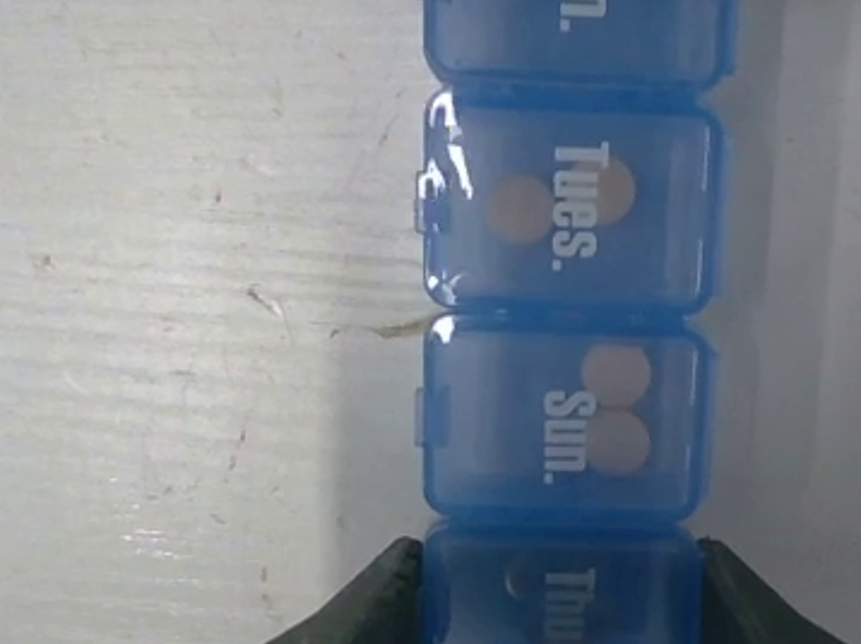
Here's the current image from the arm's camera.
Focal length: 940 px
Fingertips to the strip at (568, 8), what's the distance?
A) 3.1 in
B) 1.7 in
Answer: A)
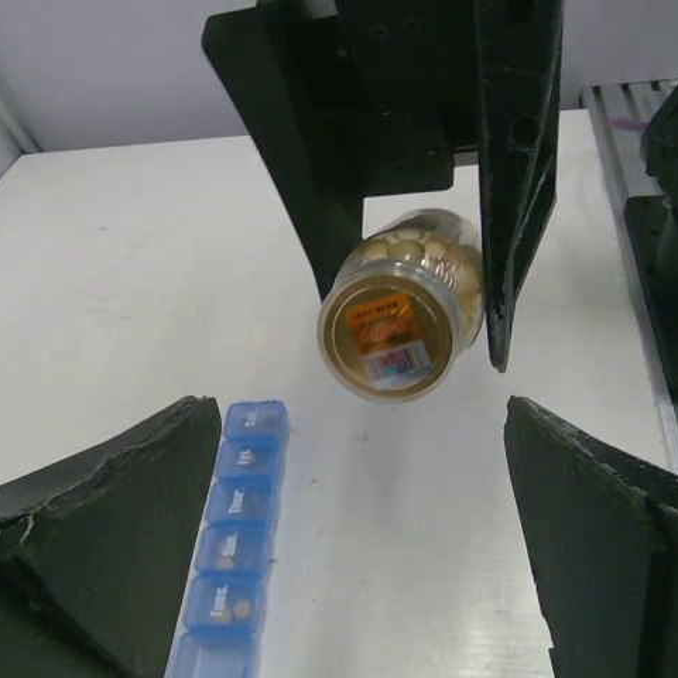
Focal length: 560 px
Fingertips to the bottle, what's the distance?
A) 1.2 in
B) 0.6 in
Answer: A)
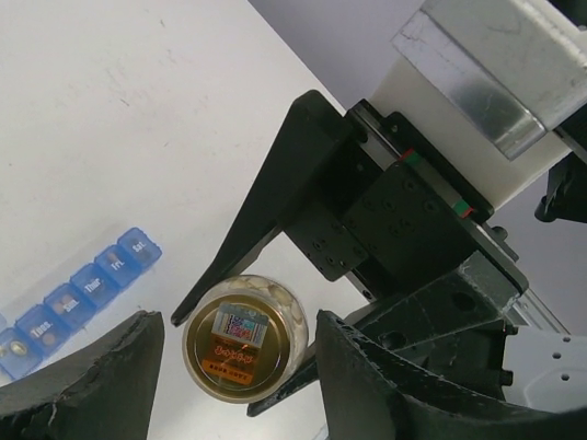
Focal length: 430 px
Fingertips to the blue pill-organiser strip at (67, 305), what's the distance?
A) 10.4 in
B) 16.1 in
C) 6.7 in
D) 25.0 in
Answer: A)
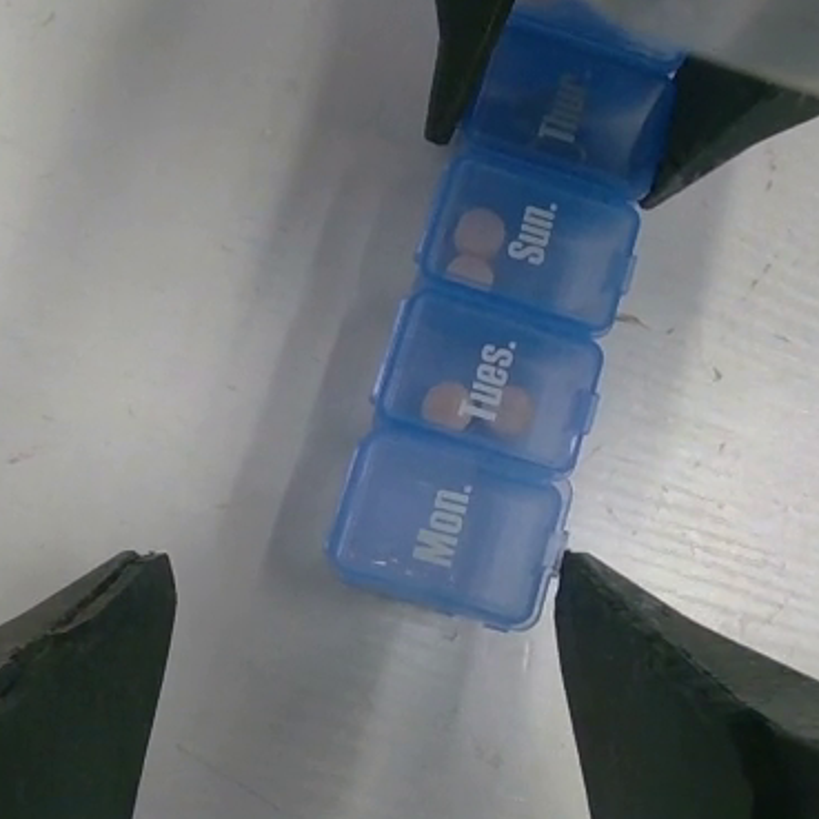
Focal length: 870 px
Fingertips to the strip at (502, 373), what's the distance?
A) 1.8 in
B) 2.8 in
Answer: A)
